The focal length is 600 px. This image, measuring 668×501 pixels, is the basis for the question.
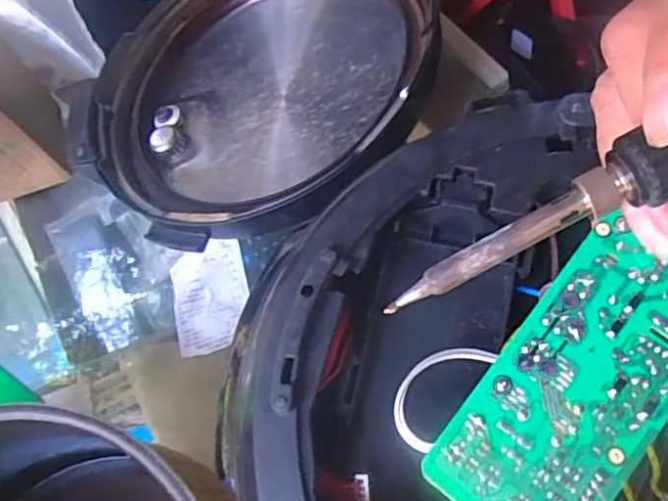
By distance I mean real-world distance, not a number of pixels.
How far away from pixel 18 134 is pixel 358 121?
25.5cm

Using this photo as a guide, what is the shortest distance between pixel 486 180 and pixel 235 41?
0.354 metres

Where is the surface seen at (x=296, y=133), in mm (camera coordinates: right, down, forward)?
(-26, -86, 445)

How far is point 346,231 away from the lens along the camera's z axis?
0.227m

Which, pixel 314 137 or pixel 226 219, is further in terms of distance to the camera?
pixel 314 137

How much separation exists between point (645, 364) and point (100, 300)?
527 mm

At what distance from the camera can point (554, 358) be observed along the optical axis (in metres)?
0.183

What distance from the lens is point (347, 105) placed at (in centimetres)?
43.7

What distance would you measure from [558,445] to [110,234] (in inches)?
20.40

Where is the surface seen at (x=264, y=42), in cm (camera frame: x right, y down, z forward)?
(-5.6, -17.1, 50.2)

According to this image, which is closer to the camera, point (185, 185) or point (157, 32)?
point (185, 185)

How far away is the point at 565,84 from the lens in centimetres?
115.4

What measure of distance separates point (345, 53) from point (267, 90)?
0.069 metres

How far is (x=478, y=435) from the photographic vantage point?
0.181m

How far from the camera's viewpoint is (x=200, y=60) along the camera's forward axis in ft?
1.698

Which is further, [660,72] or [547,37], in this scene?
[547,37]

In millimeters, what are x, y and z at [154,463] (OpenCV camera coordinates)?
(-81, 96, 283)

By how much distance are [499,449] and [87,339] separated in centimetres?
51.7

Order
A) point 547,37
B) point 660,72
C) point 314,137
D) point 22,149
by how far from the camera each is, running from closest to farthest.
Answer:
point 660,72 < point 314,137 < point 22,149 < point 547,37

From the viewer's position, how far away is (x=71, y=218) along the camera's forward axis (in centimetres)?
60.5

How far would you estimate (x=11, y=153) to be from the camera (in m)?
0.482

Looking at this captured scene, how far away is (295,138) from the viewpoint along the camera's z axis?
0.442 m

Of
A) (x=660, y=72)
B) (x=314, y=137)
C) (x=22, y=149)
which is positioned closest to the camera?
(x=660, y=72)
